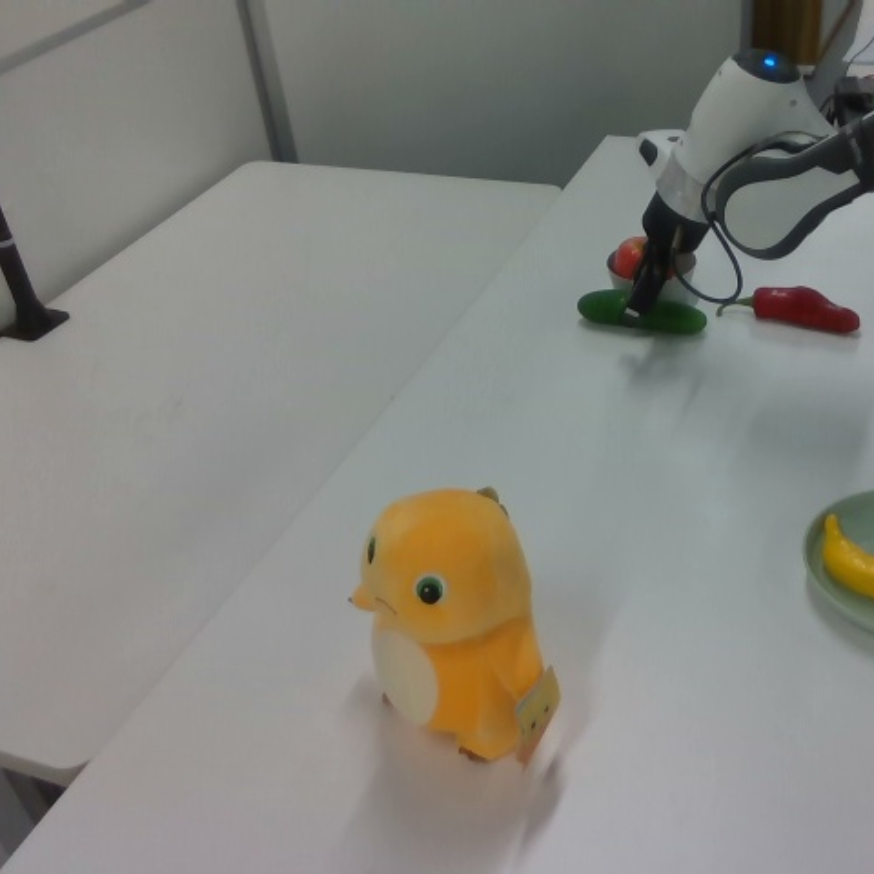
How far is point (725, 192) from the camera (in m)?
1.091
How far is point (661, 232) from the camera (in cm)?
124.8
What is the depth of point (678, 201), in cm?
120.6
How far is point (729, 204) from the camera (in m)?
1.083
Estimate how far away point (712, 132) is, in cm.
113.9
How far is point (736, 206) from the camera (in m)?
1.076
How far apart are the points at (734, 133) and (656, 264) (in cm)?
18.7
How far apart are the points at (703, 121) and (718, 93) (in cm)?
3.3
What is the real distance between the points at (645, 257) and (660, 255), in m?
0.028
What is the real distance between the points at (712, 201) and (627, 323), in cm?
19.5
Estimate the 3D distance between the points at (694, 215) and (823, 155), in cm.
21.1
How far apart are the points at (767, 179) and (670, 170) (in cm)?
17.0
